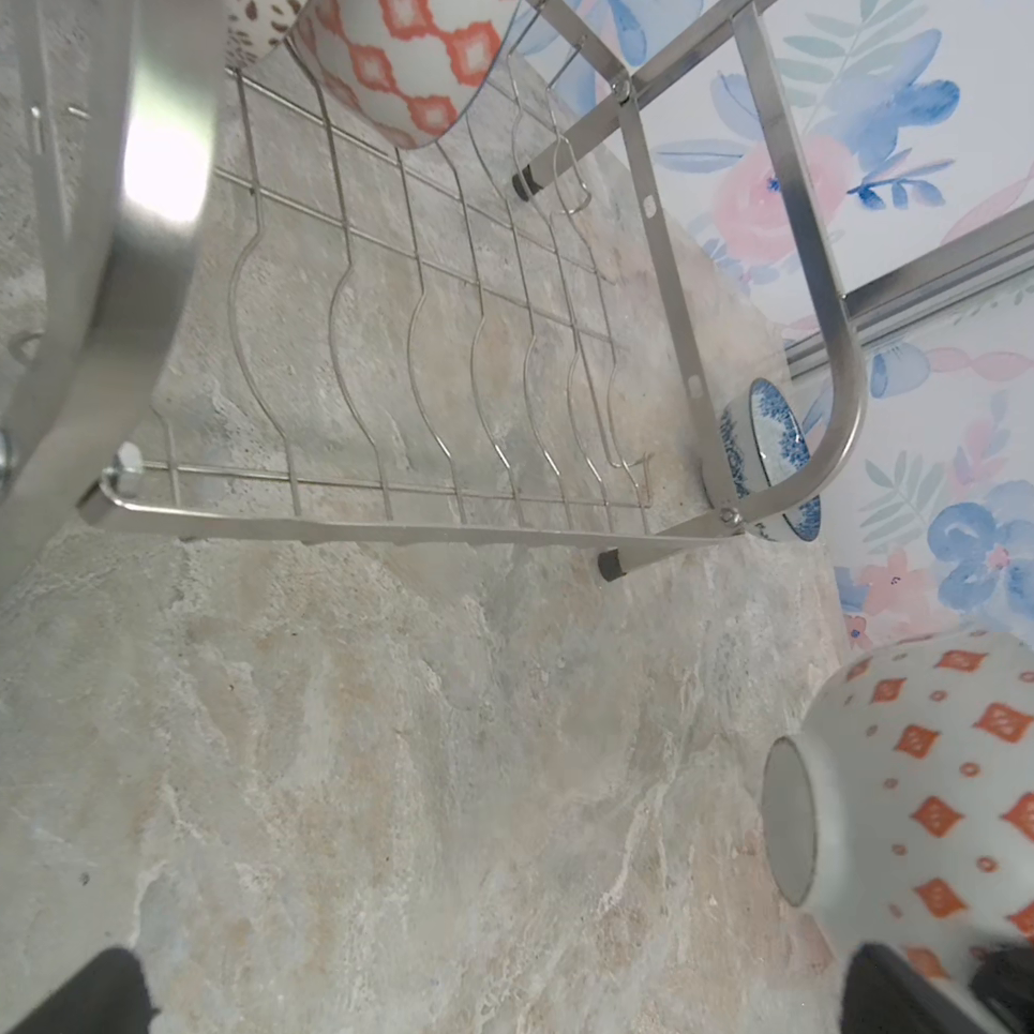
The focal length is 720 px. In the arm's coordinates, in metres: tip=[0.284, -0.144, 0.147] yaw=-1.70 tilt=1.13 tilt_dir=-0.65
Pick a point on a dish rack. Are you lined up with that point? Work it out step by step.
Dish rack: at (145, 137)
Going straight down, the gripper lands at: (88, 965)
Offset right in the image: about -0.064 m, ignoring height (the point only appears right of the landing spot because of the viewpoint)
Offset up in the image: about 0.087 m
Image right, in the arm's axes = (cos(yaw), sin(yaw)) = (cos(-1.70), sin(-1.70)) = (-0.129, -0.992)
Image up, in the arm's axes = (-sin(yaw), cos(yaw)) = (0.992, -0.129)
Move = offset right * image right + offset up * image up = -0.064 * (-0.129, -0.992) + 0.087 * (0.992, -0.129) = (0.095, 0.052) m
Target = tip + move = (0.284, -0.144) + (0.095, 0.052) = (0.379, -0.092) m
Length of the move = sqrt(0.095^2 + 0.052^2) = 0.108 m
Lined up (within 0.02 m)? 0.108 >= 0.02, so no
